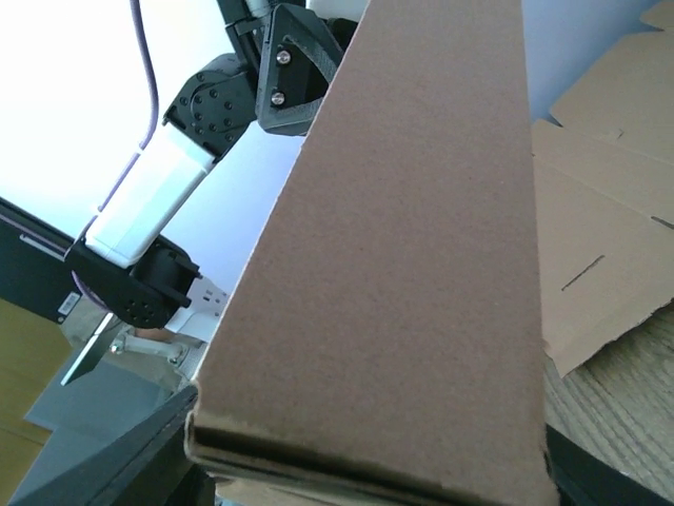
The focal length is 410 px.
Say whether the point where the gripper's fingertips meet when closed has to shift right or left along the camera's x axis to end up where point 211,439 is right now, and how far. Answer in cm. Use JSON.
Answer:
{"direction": "left", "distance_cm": 1.8}

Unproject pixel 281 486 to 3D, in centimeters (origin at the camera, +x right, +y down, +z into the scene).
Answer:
(-0.8, 3.5, 6.1)

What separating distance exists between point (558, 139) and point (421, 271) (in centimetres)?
69.0

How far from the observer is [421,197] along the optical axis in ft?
0.258

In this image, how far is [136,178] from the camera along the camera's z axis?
37.9 cm

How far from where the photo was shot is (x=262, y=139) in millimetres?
744

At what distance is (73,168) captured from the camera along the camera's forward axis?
0.768 m

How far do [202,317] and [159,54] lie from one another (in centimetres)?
45.7

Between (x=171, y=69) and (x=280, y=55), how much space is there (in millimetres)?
554

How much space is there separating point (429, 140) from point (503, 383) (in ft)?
0.169

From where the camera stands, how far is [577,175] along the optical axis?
1.871 feet

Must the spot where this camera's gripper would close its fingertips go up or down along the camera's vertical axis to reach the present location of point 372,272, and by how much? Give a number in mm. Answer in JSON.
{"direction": "up", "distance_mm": 31}

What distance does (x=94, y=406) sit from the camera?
223.7 centimetres

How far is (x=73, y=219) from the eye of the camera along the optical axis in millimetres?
826

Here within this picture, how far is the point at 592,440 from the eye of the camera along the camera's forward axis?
0.374 meters

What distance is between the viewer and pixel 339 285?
0.067 meters

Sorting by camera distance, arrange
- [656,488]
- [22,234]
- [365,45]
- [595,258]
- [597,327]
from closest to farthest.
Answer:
[365,45] → [656,488] → [597,327] → [595,258] → [22,234]

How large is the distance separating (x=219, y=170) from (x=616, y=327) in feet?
2.169

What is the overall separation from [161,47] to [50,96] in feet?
0.716

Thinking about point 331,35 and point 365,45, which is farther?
point 331,35

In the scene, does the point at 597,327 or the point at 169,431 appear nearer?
the point at 169,431

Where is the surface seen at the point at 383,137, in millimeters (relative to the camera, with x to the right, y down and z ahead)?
(10, -24, 87)

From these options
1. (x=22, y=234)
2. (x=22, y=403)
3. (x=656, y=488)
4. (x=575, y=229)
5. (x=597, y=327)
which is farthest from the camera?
(x=22, y=403)

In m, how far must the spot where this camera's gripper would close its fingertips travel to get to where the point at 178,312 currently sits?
0.427

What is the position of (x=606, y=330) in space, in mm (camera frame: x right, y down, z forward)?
(266, 76, 399)

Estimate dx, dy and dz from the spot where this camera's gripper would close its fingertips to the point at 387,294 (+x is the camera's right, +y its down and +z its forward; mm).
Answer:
(7, -28, -28)
